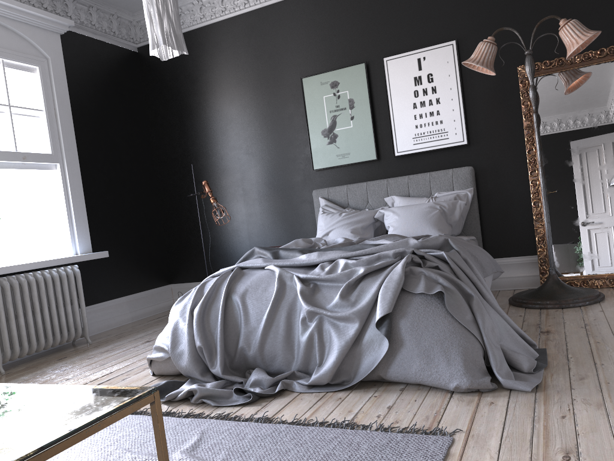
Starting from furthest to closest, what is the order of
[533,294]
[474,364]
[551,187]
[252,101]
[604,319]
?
[252,101] → [551,187] → [533,294] → [604,319] → [474,364]

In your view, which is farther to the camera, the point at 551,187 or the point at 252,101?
the point at 252,101

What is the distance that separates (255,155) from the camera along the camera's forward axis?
257 inches

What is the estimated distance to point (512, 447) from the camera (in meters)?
2.11

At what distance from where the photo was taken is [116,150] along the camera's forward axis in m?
6.58

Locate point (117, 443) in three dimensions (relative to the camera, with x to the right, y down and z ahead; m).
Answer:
(-0.95, 1.01, 2.66)

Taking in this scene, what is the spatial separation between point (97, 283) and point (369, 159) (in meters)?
3.39

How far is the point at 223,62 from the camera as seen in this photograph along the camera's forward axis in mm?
6579

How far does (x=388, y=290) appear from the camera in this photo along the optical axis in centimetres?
306

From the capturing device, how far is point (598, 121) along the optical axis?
16.1 feet

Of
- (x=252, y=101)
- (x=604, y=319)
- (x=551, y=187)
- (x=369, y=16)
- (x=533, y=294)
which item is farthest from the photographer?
(x=252, y=101)

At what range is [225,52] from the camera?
21.5 ft

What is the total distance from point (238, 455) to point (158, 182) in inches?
213

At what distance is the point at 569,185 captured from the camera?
5020 mm

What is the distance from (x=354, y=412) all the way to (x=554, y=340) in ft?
5.23

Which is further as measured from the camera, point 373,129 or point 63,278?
point 373,129

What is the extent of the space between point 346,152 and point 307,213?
86 centimetres

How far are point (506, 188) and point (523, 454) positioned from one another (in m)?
3.78

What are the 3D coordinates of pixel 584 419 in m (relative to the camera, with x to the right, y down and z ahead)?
(1.19, 0.76, 2.27)

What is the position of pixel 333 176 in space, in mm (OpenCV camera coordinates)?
(307, -741, 6124)

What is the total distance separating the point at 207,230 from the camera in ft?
22.7

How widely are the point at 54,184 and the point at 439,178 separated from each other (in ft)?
13.6

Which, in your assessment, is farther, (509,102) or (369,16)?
(369,16)
